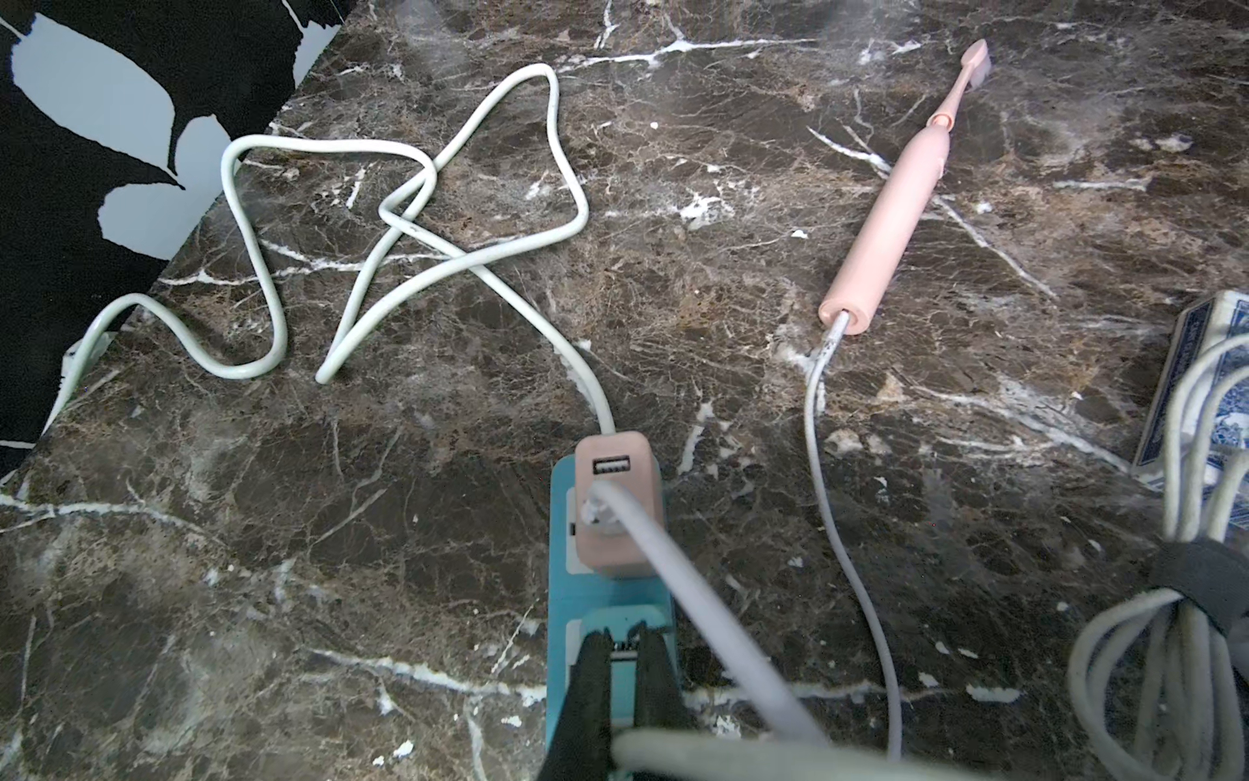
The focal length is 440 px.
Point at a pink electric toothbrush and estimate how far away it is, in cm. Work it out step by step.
Position in the image: (893, 222)
Edge pixels: (890, 175), (933, 196)
Apparent span = √((933 - 890)² + (196 - 175)²) = 48 px
Actual span ≈ 2.5 cm
Depth = focal length × actual span / apparent span = 440 × 2.5 / 48 = 22.9 cm
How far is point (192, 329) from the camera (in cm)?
30.7
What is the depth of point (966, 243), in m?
0.24
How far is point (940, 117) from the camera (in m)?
0.26
